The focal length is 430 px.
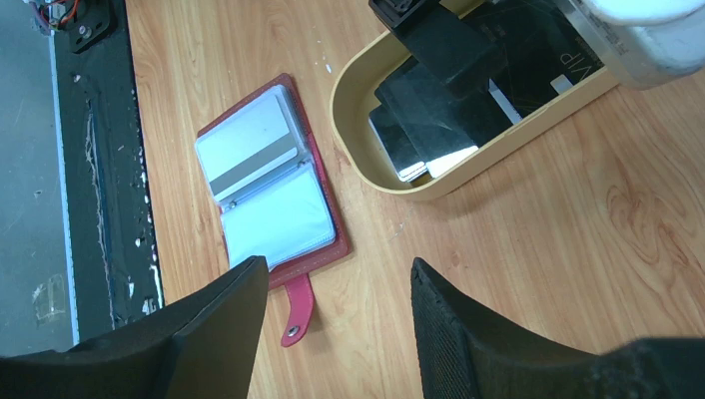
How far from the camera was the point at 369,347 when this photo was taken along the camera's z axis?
11.42 inches

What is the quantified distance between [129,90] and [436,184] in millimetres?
361

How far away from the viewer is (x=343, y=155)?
323 mm

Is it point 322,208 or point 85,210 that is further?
point 85,210

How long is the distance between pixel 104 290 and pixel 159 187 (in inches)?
4.66

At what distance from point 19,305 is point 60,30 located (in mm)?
328

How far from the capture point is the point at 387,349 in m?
0.28

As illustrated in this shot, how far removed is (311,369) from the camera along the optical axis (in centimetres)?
30.8

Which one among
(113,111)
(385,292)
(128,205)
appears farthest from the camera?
(113,111)

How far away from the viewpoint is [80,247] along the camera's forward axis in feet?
1.45

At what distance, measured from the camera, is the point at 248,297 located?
0.12 meters

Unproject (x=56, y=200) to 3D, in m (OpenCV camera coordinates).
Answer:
(-0.329, 0.002, 0.473)

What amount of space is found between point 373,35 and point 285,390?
27.4 centimetres

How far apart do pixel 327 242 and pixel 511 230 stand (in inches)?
4.84

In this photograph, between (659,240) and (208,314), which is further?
(659,240)

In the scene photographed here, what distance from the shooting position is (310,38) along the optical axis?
0.35 m

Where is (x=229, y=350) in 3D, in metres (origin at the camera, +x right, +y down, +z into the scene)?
(-0.030, 0.037, 0.103)

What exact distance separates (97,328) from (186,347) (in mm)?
412

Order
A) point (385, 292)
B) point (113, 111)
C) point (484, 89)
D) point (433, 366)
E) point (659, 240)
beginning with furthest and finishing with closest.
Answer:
point (113, 111) > point (385, 292) > point (484, 89) > point (659, 240) > point (433, 366)

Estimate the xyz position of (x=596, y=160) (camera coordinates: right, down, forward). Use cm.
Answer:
(14.1, -2.3, 24.7)

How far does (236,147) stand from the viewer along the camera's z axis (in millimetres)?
347

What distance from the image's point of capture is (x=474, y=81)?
0.15m

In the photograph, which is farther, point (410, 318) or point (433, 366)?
point (410, 318)
